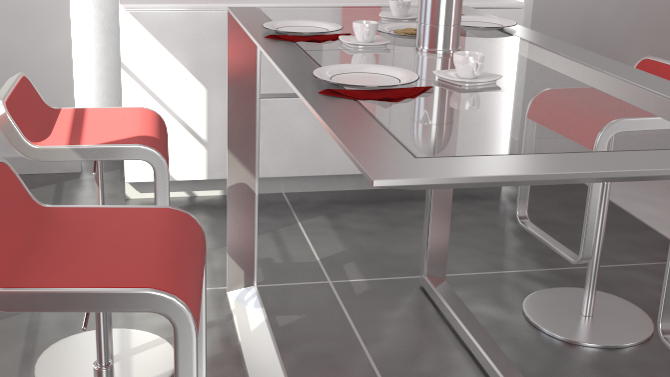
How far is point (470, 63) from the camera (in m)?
1.782
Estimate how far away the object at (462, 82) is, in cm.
182.1
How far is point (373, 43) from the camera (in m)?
2.191
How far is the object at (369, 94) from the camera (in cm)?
166.3
